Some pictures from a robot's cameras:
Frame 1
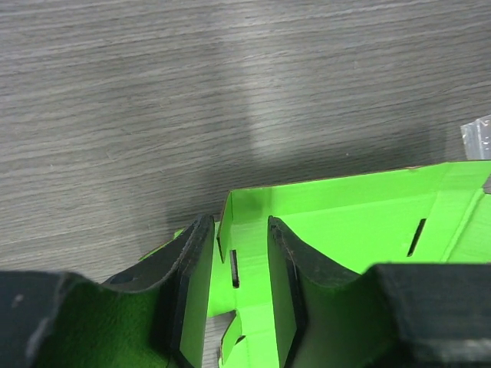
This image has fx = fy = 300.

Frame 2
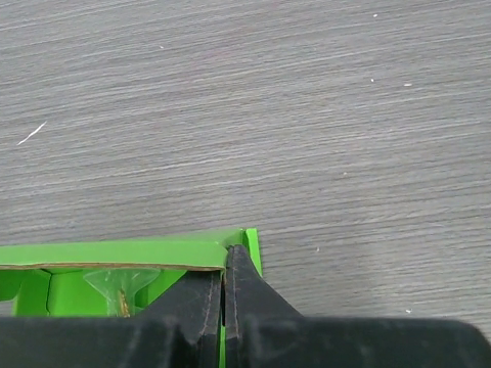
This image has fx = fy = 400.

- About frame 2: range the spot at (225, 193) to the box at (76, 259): 13.3 cm
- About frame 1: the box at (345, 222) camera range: 17.7 cm
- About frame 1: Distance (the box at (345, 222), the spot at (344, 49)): 9.9 cm
